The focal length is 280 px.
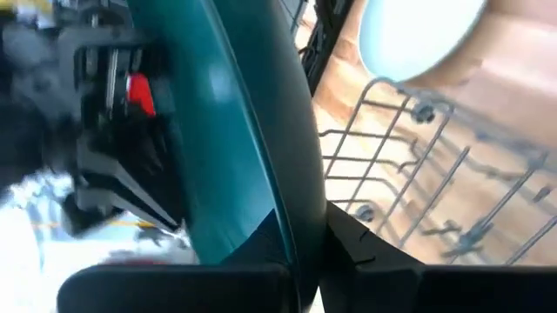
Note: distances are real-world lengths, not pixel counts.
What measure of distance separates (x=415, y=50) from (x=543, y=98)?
0.18m

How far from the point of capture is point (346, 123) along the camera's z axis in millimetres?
530

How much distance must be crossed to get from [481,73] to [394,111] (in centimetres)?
12.7

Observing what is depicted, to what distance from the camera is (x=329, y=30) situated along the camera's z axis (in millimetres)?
560

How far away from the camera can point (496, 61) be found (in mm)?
305

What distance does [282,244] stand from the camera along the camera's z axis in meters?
0.07

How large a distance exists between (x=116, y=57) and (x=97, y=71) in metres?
0.01

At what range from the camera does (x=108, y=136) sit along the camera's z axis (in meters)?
0.18

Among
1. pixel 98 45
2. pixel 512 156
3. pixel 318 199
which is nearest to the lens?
pixel 318 199

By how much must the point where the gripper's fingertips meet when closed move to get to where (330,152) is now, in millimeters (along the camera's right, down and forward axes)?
(89, -32, 460)

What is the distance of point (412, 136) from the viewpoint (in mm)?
395

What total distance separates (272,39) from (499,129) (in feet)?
1.07

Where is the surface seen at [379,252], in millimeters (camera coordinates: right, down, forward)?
(22, 21, 63)

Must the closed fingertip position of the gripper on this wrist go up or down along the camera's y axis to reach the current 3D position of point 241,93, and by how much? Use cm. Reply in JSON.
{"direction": "up", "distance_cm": 3.4}

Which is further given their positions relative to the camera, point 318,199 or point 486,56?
point 486,56

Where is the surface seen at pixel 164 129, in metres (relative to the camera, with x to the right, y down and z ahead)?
(-0.080, -0.020, 0.195)

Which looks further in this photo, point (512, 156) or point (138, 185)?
point (512, 156)

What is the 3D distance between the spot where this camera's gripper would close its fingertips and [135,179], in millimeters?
124

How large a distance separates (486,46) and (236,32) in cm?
36.4

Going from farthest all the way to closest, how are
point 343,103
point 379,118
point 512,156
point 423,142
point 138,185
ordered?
point 343,103 > point 379,118 > point 423,142 > point 512,156 > point 138,185

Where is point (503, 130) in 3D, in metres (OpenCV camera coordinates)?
(0.233, -0.030, 0.292)

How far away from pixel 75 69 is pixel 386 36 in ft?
1.43

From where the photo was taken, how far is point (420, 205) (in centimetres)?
37.4

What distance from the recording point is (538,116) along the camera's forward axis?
268 mm

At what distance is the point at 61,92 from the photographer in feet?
0.58

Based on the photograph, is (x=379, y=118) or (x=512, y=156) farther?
(x=379, y=118)

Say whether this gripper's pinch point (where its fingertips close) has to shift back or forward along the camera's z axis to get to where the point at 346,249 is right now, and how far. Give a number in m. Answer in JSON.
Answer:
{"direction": "back", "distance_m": 0.044}
